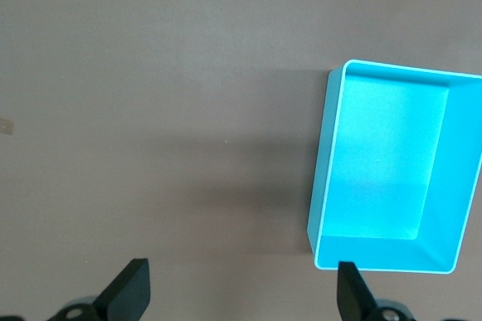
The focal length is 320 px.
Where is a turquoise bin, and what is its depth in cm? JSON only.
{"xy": [404, 130], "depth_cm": 56.9}
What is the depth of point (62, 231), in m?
0.553
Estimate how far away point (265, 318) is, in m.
0.626
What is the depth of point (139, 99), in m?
0.519
